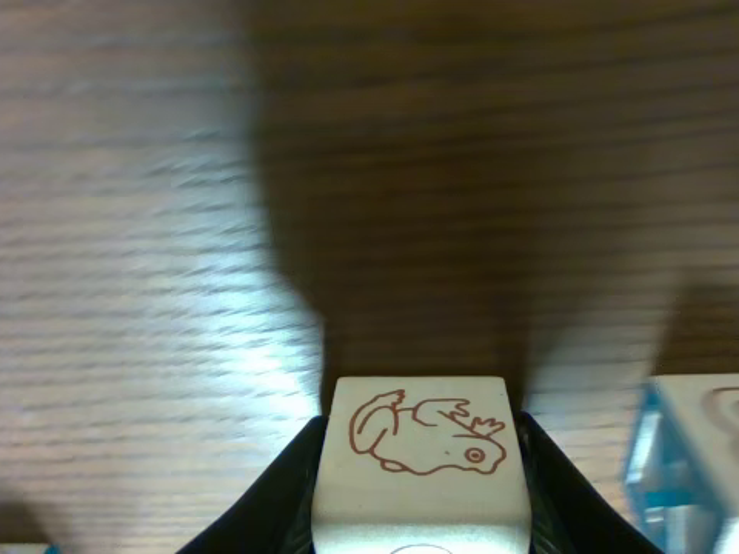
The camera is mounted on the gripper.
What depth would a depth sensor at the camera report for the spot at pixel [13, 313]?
About 3.6 in from the camera.
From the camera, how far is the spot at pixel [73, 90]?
It's about 2.9 in away.
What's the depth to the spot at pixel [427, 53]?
2.6 in or so.
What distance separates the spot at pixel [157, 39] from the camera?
About 2.7 in.
